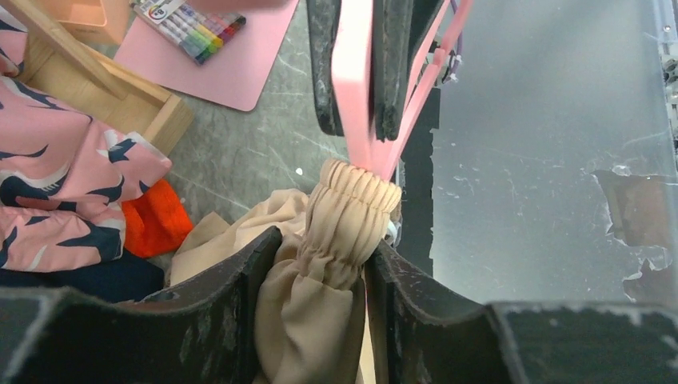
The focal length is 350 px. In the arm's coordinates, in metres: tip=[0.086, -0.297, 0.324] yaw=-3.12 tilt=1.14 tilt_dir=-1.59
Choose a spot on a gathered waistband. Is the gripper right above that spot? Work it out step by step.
Gathered waistband: at (352, 209)
Spot straight below the gripper: (324, 234)
Error right in the picture ≈ 0.006 m
Error up in the picture ≈ 0.001 m
Picture right, in the arm's axes = (cos(yaw), sin(yaw)) = (cos(-3.12), sin(-3.12)) = (-1.000, -0.022)
Picture up, in the arm's axes = (-sin(yaw), cos(yaw)) = (0.022, -1.000)
Move = error right * picture right + error up * picture up = 0.006 * (-1.000, -0.022) + 0.001 * (0.022, -1.000) = (-0.006, -0.001) m
New position = tip + move = (0.086, -0.297) + (-0.006, -0.001) = (0.080, -0.298) m
Length of the move = sqrt((-0.006)^2 + (-0.001)^2) = 0.006 m
Lined up (within 0.02 m)? 0.006 < 0.02, so yes
